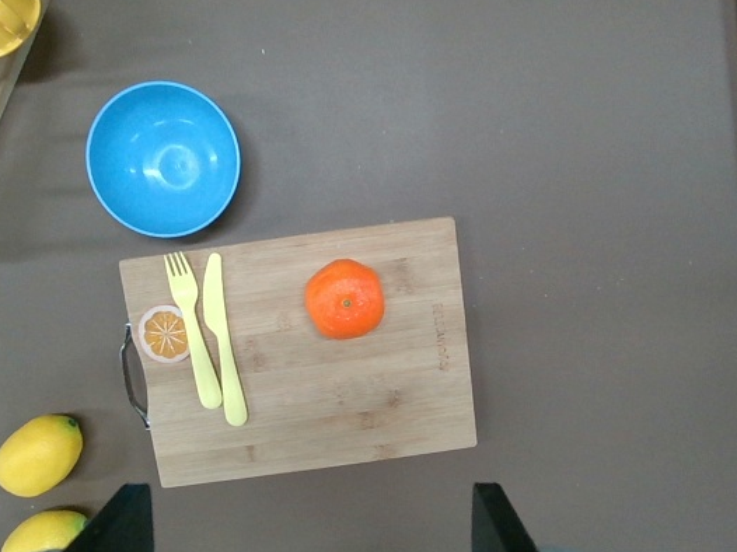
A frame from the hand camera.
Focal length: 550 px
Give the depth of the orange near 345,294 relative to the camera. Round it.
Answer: 48 cm
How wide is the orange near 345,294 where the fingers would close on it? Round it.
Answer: 7 cm
